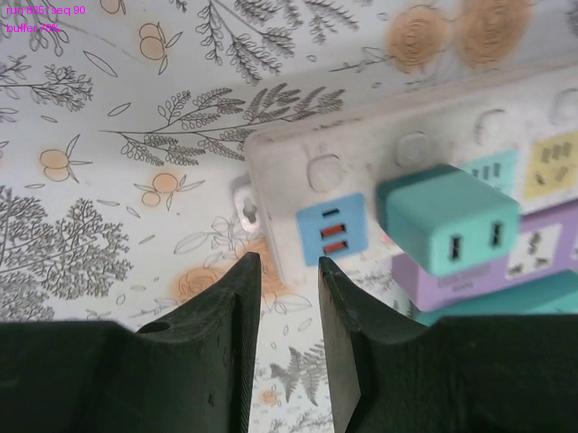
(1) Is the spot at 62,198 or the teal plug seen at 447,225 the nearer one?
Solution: The teal plug seen at 447,225.
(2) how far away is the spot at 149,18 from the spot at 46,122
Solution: 6 cm.
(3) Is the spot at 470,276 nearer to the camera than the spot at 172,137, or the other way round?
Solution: The spot at 172,137.
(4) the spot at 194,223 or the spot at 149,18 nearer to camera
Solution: The spot at 149,18.
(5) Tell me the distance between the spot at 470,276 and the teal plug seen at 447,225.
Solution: 10 cm.
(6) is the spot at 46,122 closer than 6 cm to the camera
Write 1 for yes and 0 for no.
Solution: 0
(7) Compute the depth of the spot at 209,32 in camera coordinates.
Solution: 15 cm.
